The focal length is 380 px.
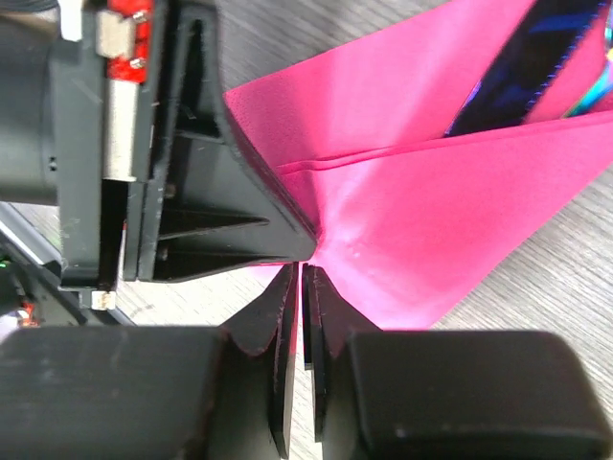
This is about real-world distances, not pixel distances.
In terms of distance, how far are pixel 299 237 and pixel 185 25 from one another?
100 millimetres

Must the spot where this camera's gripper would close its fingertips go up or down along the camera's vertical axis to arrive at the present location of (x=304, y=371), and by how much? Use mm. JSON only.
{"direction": "down", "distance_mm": 72}

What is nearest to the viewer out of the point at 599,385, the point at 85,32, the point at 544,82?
the point at 85,32

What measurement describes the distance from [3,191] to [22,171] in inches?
0.43

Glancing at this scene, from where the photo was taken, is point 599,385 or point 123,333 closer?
point 123,333

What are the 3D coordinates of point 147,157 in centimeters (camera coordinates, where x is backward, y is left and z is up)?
(-10.2, 4.4, 2.0)

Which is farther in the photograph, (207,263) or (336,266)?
(336,266)

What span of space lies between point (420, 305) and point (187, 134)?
0.413 ft

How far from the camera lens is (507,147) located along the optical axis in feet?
0.44

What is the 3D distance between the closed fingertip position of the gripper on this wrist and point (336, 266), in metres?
0.04

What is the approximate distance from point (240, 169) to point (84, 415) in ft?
0.36

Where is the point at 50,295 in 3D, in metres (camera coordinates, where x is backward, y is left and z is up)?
(-0.362, 0.251, -0.064)

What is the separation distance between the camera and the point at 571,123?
0.12 meters

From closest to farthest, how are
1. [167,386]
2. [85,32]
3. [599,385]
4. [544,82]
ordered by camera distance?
[167,386] < [85,32] < [544,82] < [599,385]

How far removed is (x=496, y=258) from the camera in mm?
151

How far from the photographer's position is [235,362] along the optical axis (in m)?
0.04

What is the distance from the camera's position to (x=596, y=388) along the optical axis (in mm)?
155

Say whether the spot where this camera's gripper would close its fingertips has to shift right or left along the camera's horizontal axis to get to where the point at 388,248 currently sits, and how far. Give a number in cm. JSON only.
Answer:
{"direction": "right", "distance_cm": 4.0}

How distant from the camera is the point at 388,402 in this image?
3.1 cm

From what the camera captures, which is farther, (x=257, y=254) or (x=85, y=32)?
(x=257, y=254)

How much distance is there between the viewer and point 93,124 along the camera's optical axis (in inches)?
3.52

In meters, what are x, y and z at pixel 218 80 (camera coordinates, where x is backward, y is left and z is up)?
(-0.103, 0.025, 0.041)

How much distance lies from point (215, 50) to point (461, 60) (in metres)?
0.09

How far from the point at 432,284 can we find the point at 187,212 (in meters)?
0.11

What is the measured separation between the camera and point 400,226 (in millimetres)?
166

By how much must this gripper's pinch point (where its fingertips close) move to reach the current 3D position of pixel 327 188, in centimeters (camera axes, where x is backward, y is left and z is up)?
(-2.8, -1.2, 3.7)

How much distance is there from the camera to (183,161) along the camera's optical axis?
0.13m
